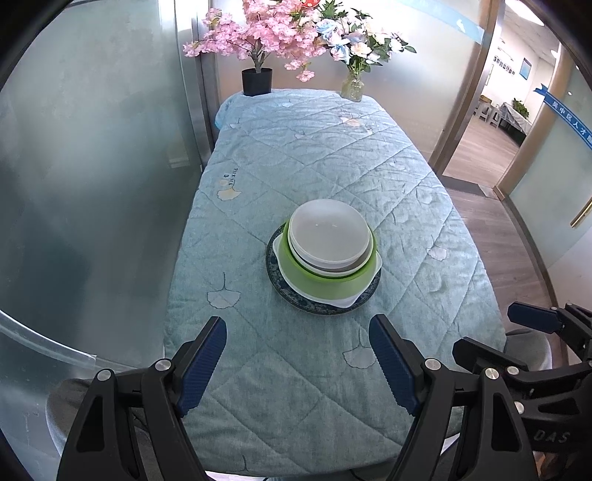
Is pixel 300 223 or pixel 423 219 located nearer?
pixel 300 223

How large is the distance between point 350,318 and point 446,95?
4.293 ft

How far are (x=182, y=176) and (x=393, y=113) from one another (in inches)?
44.61

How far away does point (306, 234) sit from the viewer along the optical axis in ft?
0.880

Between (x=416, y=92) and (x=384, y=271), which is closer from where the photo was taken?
(x=384, y=271)

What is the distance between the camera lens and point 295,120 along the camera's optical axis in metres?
0.589

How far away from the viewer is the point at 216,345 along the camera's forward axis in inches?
3.92

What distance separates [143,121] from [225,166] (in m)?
0.536

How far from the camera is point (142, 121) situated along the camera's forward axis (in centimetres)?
58.9

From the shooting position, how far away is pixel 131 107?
0.493 m

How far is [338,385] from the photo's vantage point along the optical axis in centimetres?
25.1

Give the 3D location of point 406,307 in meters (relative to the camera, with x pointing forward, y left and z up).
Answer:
(0.311, -0.167, -0.077)

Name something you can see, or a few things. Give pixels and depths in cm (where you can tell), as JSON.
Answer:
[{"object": "long bench", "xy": [296, 155], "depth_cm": 48.7}, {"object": "ceiling light", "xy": [518, 7]}, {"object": "open doorway", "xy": [481, 147]}, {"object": "quilted pale-teal cover", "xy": [281, 388], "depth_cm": 24.7}, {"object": "black pot", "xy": [256, 81], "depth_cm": 66.2}, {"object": "frosted glass wall", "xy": [92, 166]}]

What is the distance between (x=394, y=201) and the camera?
1.405 feet

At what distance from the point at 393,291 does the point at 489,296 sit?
22.3cm

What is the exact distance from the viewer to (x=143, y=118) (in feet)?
1.910

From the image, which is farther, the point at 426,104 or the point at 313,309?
the point at 426,104

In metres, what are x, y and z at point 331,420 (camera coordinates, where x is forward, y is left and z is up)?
(0.226, -0.043, -0.202)
